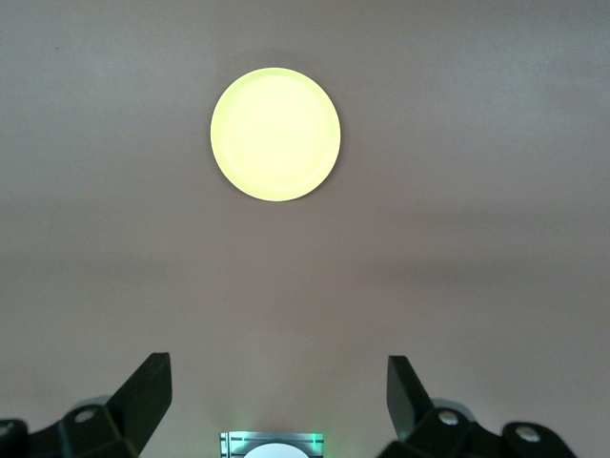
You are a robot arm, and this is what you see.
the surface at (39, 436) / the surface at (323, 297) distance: 52 centimetres
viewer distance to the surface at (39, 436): 10 centimetres
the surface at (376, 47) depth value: 51 centimetres
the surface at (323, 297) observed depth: 61 centimetres
